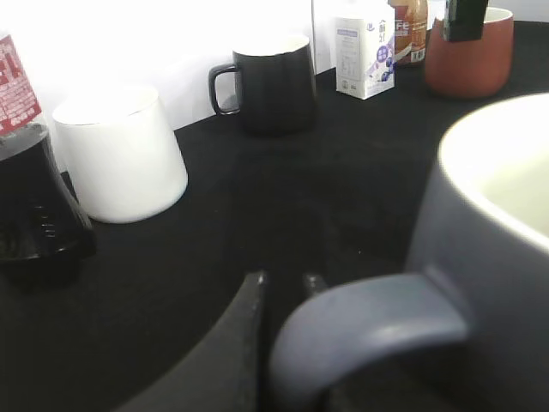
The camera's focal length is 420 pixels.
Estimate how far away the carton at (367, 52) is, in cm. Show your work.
Physical size ≈ 6.7 cm
Edges: (335, 53), (394, 52)
Size in pixels = sqrt((394 - 335)^2 + (53 - 52)^2) = 59 px
Distance from the camera = focal length * physical size / size in pixels = 420 * 6.7 / 59 = 47.7 cm
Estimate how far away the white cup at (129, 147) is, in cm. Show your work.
Physical size ≈ 8.2 cm
Edges: (68, 169), (173, 133)
Size in pixels = sqrt((173 - 68)^2 + (169 - 133)^2) = 111 px
Distance from the camera = focal length * physical size / size in pixels = 420 * 8.2 / 111 = 31.0 cm
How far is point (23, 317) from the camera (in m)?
0.258
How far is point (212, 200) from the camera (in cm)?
34.5
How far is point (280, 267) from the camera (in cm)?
27.0
